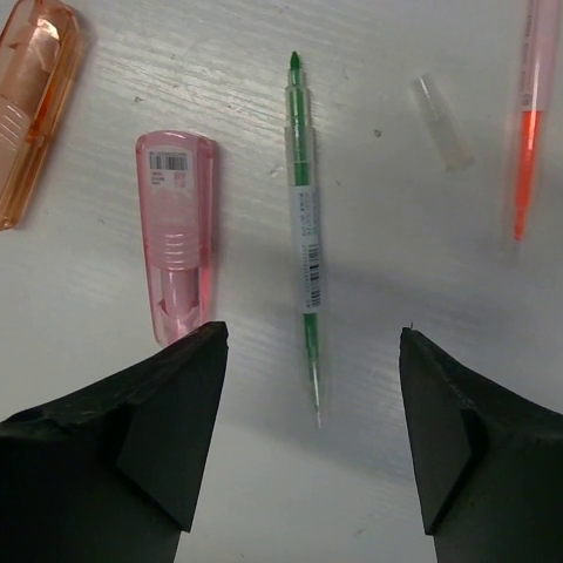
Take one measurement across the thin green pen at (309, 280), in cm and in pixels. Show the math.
Real span ~ 14.7 cm
Edges: (293, 52), (320, 424)
Span in pixels = sqrt((320 - 293)**2 + (424 - 52)**2) = 373 px
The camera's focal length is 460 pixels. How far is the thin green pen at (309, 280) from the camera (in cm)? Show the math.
Depth = focal length * real span / span in pixels = 460 * 14.7 / 373 = 18.1 cm
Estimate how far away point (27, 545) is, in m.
0.059
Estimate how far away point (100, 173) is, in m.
0.174
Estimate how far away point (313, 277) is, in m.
0.180
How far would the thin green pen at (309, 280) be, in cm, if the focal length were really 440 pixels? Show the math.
Depth = focal length * real span / span in pixels = 440 * 14.7 / 373 = 17.3 cm
